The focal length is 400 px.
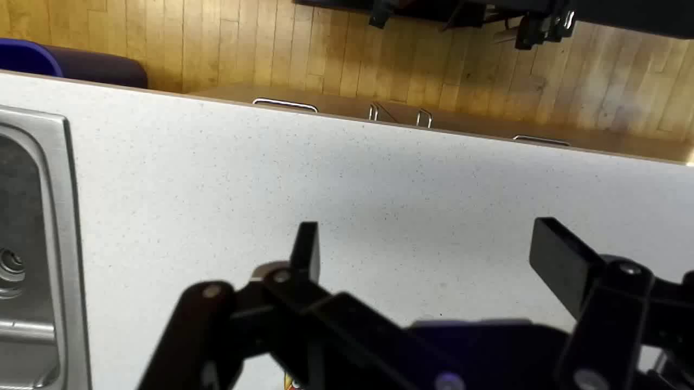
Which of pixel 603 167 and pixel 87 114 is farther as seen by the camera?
pixel 603 167

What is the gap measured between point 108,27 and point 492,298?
1.37 m

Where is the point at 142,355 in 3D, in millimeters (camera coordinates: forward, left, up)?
(626, 330, -262)

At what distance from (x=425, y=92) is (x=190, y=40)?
79.3cm

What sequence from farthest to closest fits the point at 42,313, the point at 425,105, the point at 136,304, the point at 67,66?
the point at 425,105, the point at 67,66, the point at 42,313, the point at 136,304

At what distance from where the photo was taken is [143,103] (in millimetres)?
507

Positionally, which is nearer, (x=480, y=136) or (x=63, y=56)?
(x=480, y=136)

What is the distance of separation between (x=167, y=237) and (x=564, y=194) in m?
0.58

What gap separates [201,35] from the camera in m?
1.28

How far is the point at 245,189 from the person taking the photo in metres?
0.55

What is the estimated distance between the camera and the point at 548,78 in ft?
4.44

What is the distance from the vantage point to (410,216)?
0.57 meters

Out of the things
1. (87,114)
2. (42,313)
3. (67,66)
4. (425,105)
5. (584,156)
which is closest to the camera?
(87,114)

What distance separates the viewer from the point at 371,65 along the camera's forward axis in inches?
52.08

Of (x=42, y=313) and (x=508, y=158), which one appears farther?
(x=42, y=313)

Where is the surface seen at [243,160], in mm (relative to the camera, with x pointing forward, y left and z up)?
(537, 146, 40)

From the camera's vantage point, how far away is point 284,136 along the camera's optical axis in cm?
52.9

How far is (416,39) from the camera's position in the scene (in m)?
1.30

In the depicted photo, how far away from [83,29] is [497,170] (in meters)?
1.36

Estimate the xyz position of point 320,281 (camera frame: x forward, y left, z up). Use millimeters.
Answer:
(596, 45, -137)

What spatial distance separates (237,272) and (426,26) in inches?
41.23

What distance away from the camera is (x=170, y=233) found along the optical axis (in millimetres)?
564

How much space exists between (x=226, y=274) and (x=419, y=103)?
3.228ft
